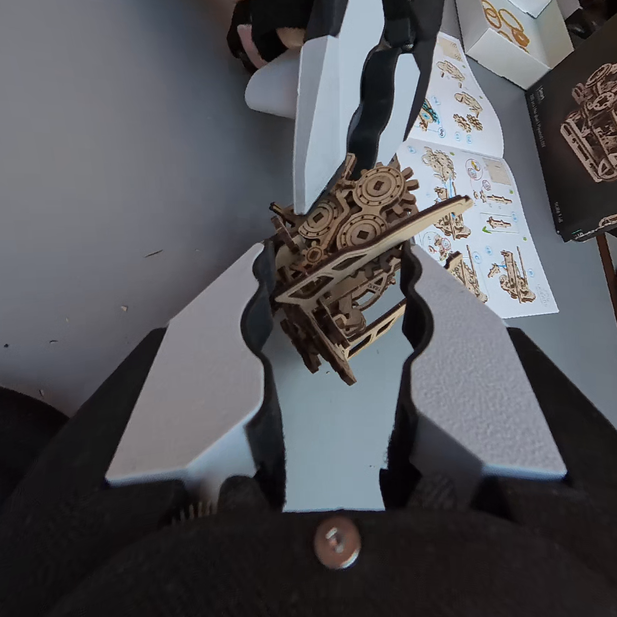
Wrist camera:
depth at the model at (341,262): 13.3 centimeters
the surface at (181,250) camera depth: 19.3 centimeters
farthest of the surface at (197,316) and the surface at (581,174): The surface at (581,174)
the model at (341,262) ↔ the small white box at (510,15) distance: 55.0 centimeters
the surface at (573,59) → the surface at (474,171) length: 19.0 centimeters
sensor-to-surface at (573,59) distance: 34.5 centimeters
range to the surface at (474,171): 30.9 centimeters
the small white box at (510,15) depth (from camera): 44.8 centimeters
